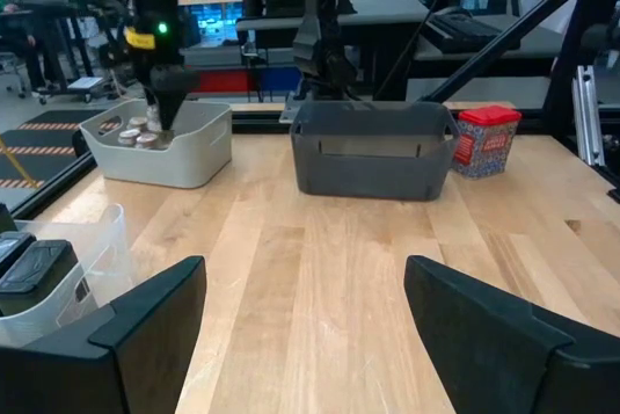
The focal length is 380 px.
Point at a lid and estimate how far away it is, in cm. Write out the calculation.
Pixel: (493, 115)
Edge pixels: (459, 115), (520, 115)
Size in pixels = 520 - 459 = 61 px
Real size ≈ 7.2 cm
Distance from the camera = focal length × real size / size in pixels = 380 × 7.2 / 61 = 44.9 cm
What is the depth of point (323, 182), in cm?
46.7
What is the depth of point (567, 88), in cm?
56.1
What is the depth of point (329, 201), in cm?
47.1
